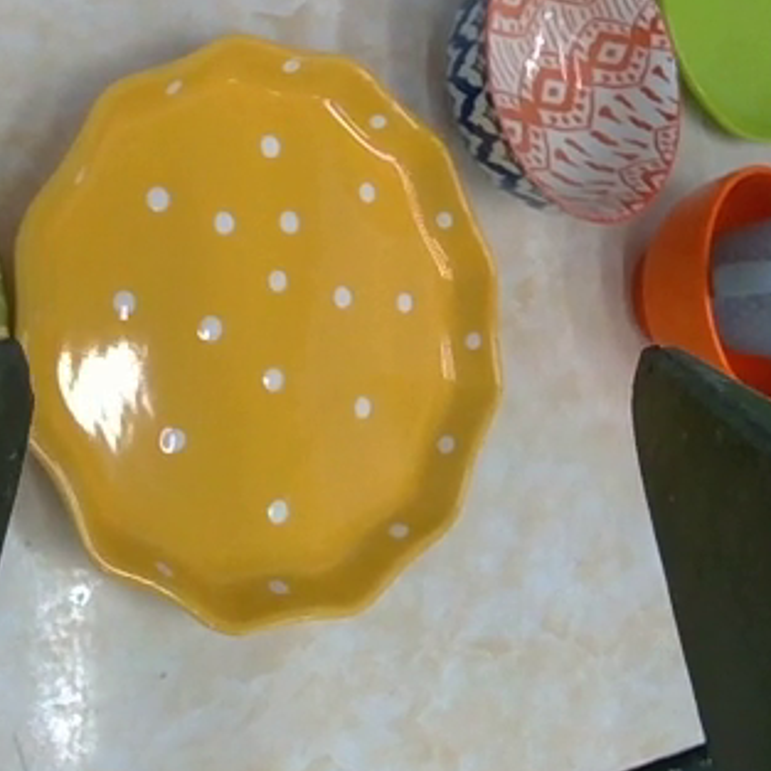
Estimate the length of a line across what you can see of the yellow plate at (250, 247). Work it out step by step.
True span ≈ 19.1 cm
Opposite edges: (216, 42), (303, 617)
Span in the image = √((303 − 216)² + (617 − 42)²) = 582 px
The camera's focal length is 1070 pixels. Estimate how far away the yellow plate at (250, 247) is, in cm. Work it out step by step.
Depth = focal length × true span ÷ span in the image = 1070 × 19.1 ÷ 582 = 35.1 cm
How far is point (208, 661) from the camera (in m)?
0.350
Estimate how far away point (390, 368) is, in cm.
39.7
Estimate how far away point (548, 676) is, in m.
0.442
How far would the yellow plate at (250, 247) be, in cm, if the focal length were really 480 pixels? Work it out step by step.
Depth = focal length × true span ÷ span in the image = 480 × 19.1 ÷ 582 = 15.8 cm
